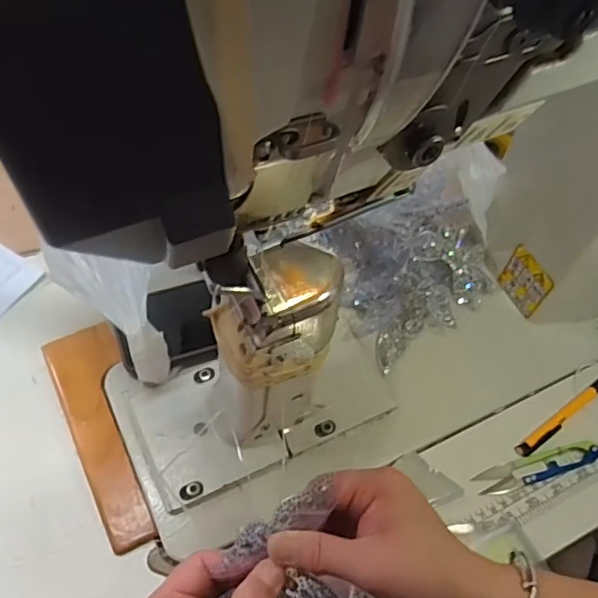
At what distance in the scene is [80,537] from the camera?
41.3 cm

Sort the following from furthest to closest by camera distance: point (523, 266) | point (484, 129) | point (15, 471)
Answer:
point (523, 266)
point (15, 471)
point (484, 129)

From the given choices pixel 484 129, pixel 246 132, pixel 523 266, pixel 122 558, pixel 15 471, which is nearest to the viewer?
pixel 246 132

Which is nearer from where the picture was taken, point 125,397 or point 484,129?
point 484,129

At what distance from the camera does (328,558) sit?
0.288m

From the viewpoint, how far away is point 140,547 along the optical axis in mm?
405

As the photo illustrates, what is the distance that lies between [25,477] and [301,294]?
0.957 ft

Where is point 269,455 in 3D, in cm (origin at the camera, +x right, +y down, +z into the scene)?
(-2.3, 12.2, 43.5)

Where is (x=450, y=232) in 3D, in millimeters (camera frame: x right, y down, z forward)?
(143, -62, 538)

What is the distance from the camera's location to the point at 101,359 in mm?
485

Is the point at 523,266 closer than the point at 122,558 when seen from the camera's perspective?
No

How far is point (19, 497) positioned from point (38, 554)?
2.05 inches

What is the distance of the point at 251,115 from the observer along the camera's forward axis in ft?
0.548

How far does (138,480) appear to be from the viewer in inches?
16.89

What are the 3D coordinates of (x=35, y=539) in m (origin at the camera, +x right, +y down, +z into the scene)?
(-0.195, 0.178, 0.414)

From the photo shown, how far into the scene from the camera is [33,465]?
454 millimetres

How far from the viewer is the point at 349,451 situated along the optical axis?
0.452 m

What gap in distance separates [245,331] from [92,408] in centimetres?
20.3

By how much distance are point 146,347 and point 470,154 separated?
293 millimetres

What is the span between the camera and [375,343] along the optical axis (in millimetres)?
498

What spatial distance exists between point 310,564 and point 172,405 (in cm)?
20.4

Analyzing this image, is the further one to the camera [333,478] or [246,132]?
[333,478]

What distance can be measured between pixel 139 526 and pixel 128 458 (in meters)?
0.054
